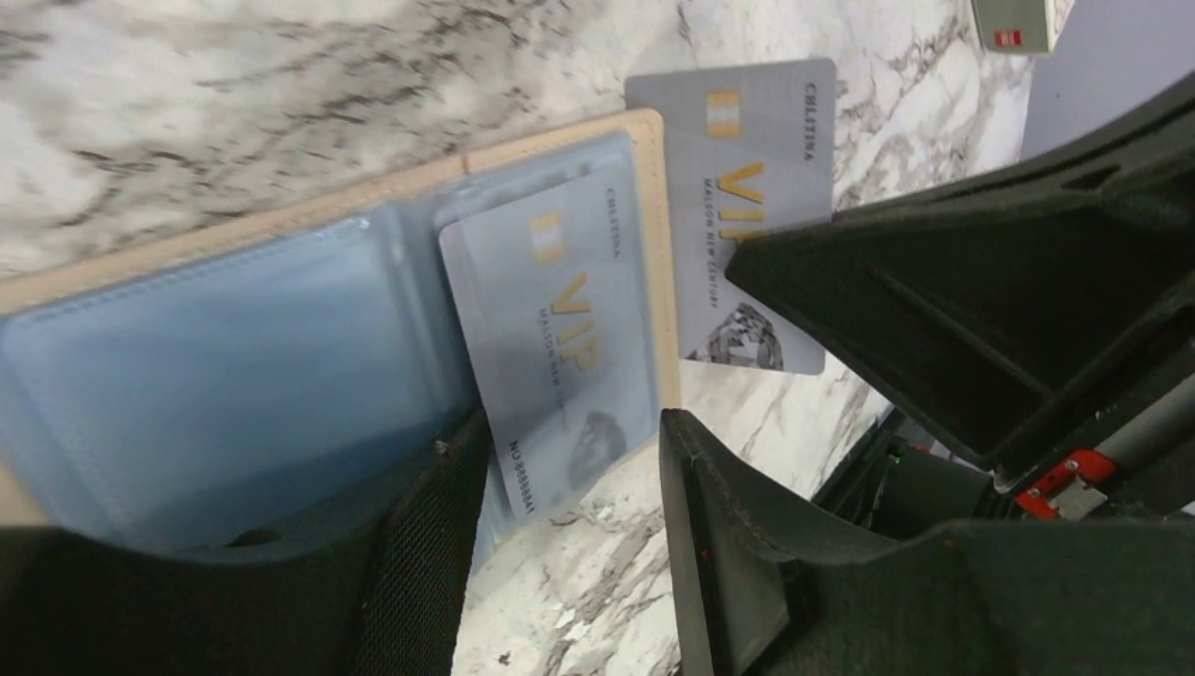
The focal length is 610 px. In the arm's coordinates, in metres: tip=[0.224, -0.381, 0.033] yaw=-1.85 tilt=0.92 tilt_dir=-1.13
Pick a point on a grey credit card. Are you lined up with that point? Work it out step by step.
Grey credit card: at (748, 116)
Going straight down, the gripper lands at: (541, 407)
Gap right in the image ~ 0.050 m
Gap up in the image ~ 0.070 m
Image right, in the arm's axes = (cos(yaw), sin(yaw)) = (cos(-1.85), sin(-1.85)) = (-0.276, -0.961)
Image up, in the arm's axes = (-sin(yaw), cos(yaw)) = (0.961, -0.276)
Move = gap right * image right + gap up * image up = 0.050 * (-0.276, -0.961) + 0.070 * (0.961, -0.276) = (0.053, -0.067) m
Target = tip + move = (0.224, -0.381) + (0.053, -0.067) = (0.277, -0.448) m
Length of the move = sqrt(0.053**2 + (-0.067)**2) = 0.085 m
Lined up (within 0.02 m)? 0.085 >= 0.02, so no
